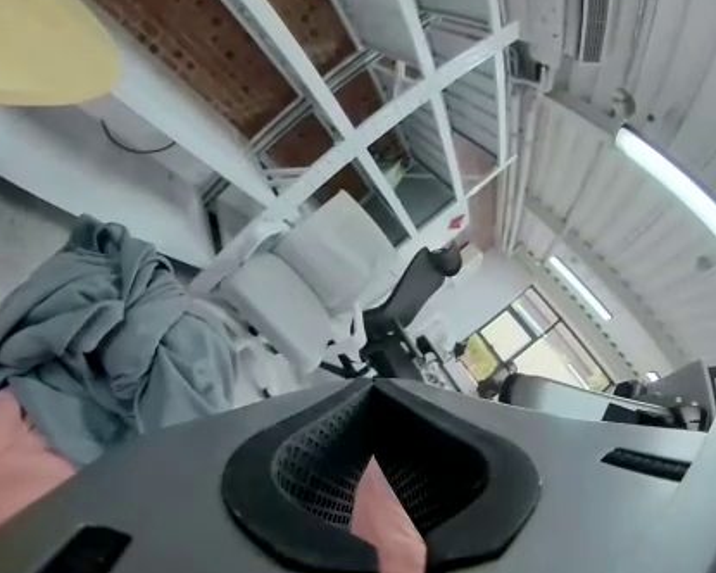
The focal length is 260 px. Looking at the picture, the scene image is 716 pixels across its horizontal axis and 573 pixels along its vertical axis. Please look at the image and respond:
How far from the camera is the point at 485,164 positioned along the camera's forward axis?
2538 millimetres

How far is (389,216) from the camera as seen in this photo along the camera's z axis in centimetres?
203.7

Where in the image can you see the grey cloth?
(100, 339)

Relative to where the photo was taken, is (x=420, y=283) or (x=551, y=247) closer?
(x=420, y=283)

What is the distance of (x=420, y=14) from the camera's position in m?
1.023

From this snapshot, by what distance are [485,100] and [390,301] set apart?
136.7cm

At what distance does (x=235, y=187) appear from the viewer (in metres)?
1.437

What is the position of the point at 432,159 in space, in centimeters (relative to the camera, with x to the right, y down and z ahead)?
(53.5, -90.2, 168.2)

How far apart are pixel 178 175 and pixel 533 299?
17.238 ft

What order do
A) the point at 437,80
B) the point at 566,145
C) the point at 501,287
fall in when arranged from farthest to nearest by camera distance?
the point at 501,287
the point at 566,145
the point at 437,80

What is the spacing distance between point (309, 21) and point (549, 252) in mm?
4548

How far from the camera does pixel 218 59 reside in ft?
2.961

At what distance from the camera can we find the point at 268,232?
0.937m

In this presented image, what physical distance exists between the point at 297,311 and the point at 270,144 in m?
1.020

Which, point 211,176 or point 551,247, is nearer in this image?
point 211,176

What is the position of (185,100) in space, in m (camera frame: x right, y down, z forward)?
(-0.706, -0.726, 0.777)

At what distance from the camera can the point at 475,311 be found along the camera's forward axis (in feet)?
15.182

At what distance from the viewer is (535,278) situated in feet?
13.928
